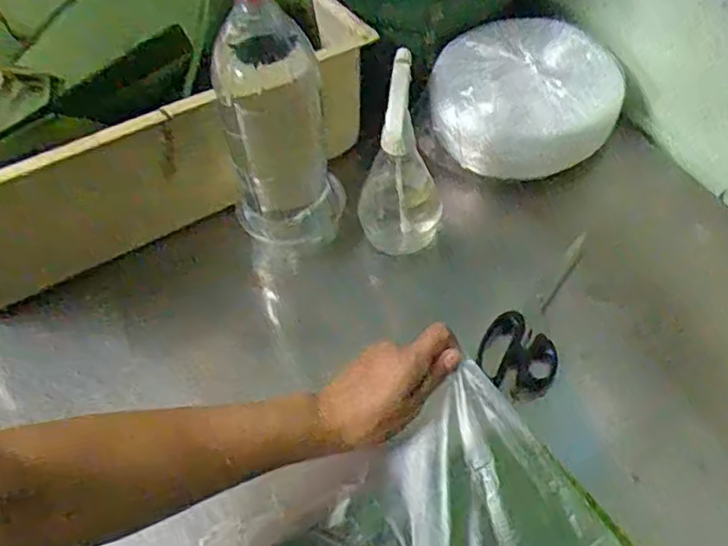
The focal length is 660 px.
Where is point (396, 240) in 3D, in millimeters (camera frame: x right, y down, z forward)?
(37, -36, 721)

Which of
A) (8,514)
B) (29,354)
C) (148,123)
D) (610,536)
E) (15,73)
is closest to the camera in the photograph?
(8,514)

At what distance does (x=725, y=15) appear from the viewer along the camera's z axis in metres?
0.671

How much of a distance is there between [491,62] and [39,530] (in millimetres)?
628

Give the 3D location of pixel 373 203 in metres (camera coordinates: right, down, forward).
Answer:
(0.011, -0.075, 0.705)

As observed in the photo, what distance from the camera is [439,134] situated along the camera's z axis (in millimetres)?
755

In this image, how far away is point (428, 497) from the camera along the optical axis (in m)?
0.494

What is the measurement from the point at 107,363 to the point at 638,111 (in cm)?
68.0

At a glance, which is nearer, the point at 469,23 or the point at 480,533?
the point at 480,533

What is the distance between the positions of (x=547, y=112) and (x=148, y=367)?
1.695ft

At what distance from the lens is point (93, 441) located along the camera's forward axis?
40.9 cm

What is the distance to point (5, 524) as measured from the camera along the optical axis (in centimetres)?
37.7

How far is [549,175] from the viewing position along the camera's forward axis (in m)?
0.764

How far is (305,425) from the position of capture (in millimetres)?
478

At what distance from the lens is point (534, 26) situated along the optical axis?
83.4 centimetres

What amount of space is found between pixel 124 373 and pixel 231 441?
1.113 feet

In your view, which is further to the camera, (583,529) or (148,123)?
(148,123)

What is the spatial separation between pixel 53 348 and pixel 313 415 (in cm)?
36.7

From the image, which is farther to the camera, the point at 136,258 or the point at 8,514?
the point at 136,258

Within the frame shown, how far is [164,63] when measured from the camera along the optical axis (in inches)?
25.46

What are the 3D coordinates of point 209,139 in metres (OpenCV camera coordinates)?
(-0.147, -0.129, 0.647)

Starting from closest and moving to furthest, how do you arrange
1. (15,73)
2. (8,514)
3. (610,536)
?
(8,514), (610,536), (15,73)

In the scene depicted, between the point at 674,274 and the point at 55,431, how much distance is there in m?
0.611
